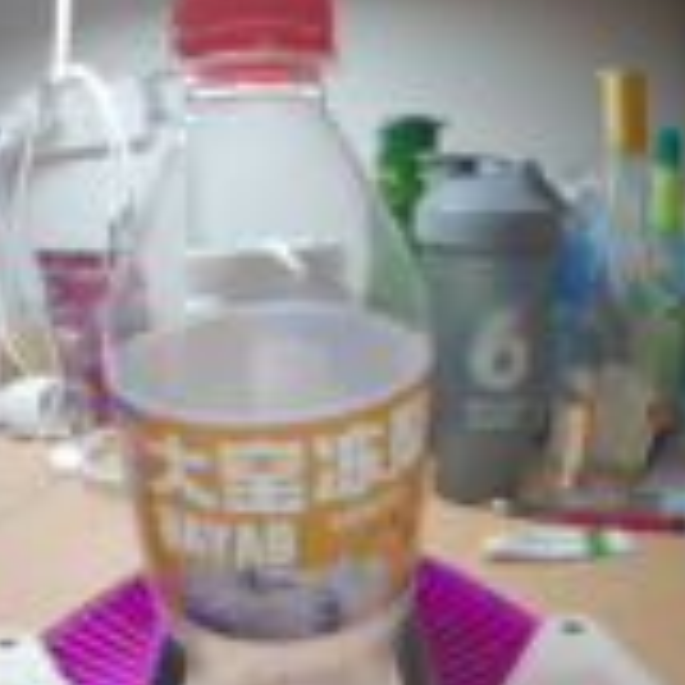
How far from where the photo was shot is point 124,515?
361mm

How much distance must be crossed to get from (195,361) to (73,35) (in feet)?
2.115

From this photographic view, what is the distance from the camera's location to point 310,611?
0.093 metres

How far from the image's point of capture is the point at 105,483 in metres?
0.377

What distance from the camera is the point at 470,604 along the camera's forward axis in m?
0.110

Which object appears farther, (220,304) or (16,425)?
(16,425)

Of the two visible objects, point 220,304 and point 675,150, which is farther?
point 675,150

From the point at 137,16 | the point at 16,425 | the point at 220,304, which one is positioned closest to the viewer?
the point at 220,304

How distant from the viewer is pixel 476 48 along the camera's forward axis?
0.540 m

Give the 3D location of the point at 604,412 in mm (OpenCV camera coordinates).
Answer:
(166, 45, 324)

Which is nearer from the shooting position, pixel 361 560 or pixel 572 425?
pixel 361 560

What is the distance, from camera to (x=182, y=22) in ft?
0.268

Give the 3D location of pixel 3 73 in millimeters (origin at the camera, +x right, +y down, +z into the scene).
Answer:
(-411, -333, 537)

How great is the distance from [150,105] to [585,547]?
59.5 cm

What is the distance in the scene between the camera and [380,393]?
86 millimetres

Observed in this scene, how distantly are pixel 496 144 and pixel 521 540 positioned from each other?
1.406ft

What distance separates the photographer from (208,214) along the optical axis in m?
0.080

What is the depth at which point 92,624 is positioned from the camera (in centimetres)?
9.9

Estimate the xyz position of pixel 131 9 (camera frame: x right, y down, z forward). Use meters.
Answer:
(-0.233, -0.380, 0.521)

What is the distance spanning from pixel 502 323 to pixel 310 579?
25.3 cm

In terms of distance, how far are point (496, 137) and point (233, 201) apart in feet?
1.855

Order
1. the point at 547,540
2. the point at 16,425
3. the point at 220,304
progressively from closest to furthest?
1. the point at 220,304
2. the point at 547,540
3. the point at 16,425

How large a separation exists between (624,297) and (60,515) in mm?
409
